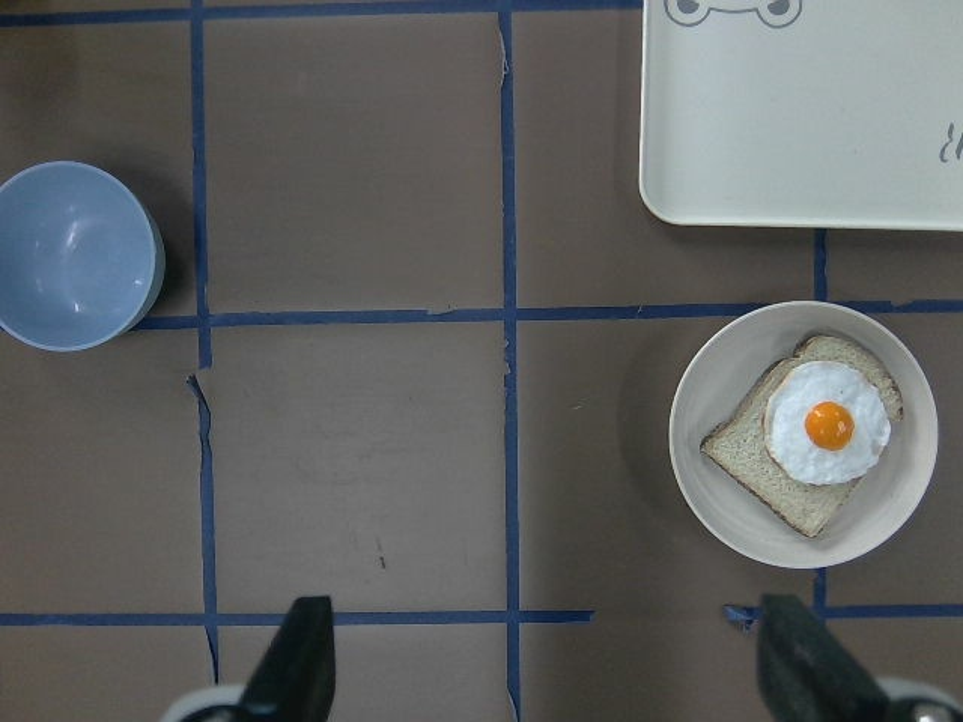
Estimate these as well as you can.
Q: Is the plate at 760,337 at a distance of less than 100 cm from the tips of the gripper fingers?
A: yes
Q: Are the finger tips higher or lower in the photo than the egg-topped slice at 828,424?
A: The finger tips are lower in the photo.
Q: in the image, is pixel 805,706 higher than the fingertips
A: No.
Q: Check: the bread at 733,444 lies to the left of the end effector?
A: no
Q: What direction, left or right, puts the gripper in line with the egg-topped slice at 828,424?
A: I'm going with right.
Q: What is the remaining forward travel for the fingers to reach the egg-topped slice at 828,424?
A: 13.7 in forward.
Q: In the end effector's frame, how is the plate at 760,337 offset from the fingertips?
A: It's 7.6 in right, 1.4 in up and 14.8 in forward in the gripper's frame.
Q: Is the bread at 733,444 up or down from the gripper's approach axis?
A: The gripper should go down.
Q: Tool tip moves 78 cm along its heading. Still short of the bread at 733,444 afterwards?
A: no
